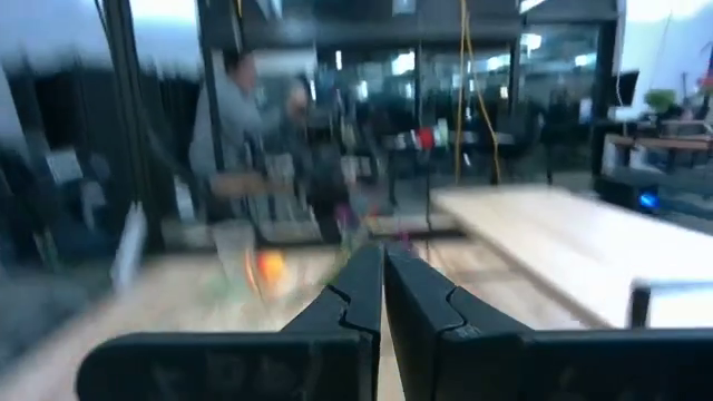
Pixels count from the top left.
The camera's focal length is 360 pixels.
Operator: Distance, the point at (436,36) to the point at (245,250) in m? Digits only.
Robot: 4.325
Operator: What depth would a depth sensor at the camera report for the point at (298,283) in m? Digits only.
Robot: 0.605
Operator: How far is the point at (603,70) from where the picture was taken in m? Digits only.
Robot: 4.201
Operator: Checking: how far is the point at (245,250) from my camera right now in m? Digits only.
Robot: 0.417
Operator: How far is the point at (123,150) from me, looking through this camera in m? Digits only.
Robot: 0.670
